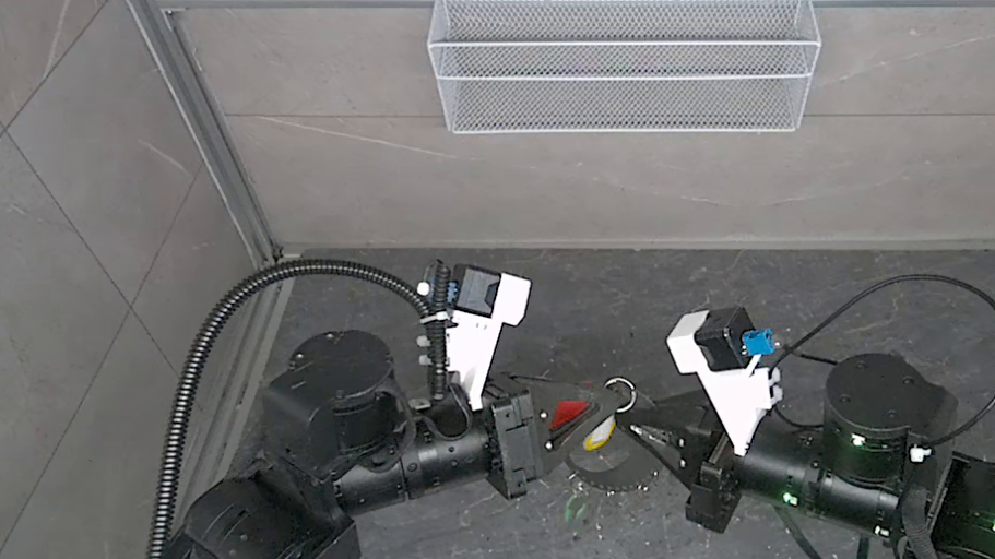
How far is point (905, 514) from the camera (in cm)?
45.7
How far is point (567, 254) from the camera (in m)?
1.22
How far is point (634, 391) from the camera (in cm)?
56.8
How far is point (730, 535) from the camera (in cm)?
93.6
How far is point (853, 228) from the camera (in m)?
1.26
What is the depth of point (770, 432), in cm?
52.6
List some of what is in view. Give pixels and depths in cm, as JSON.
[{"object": "white wire mesh basket", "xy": [673, 69], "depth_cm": 90.0}]
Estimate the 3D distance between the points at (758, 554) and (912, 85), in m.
0.64
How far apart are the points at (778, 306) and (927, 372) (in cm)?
22.3
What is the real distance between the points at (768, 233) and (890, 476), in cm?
84.1
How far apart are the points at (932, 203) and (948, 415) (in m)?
0.85
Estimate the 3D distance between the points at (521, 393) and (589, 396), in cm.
6.9
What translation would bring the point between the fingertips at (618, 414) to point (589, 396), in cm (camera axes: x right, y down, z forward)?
-2.1, -1.7, -3.7
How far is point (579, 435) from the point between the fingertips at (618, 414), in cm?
4.8
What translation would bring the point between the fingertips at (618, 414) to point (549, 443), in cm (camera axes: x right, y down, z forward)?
-4.6, 1.3, -5.8
